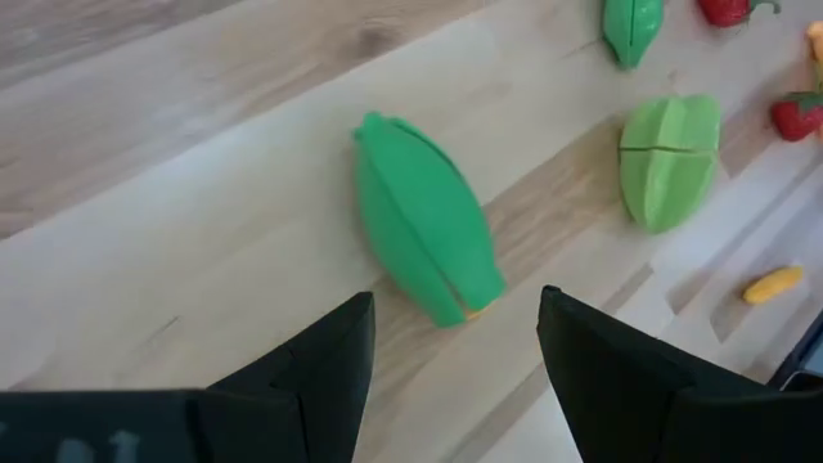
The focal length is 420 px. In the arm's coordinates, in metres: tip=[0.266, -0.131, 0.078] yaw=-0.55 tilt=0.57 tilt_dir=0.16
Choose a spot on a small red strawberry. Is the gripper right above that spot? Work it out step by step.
Small red strawberry: at (799, 108)
Spot straight below the gripper: (354, 281)
Gap right in the picture ≈ 0.318 m
Gap up in the picture ≈ 0.111 m
Picture right, in the arm's axes = (cos(yaw), sin(yaw)) = (cos(-0.55), sin(-0.55)) = (0.853, -0.523)
Picture up, in the arm's axes = (-sin(yaw), cos(yaw)) = (0.523, 0.853)
Move = gap right × picture right + gap up × picture up = 0.318 × (0.853, -0.523) + 0.111 × (0.523, 0.853) = (0.329, -0.072) m
New position = tip + move = (0.266, -0.131) + (0.329, -0.072) = (0.595, -0.203) m
Length of the move = √(0.329² + (-0.072)²) = 0.337 m
Lined up (within 0.02 m)? 0.337 ≥ 0.02, so no
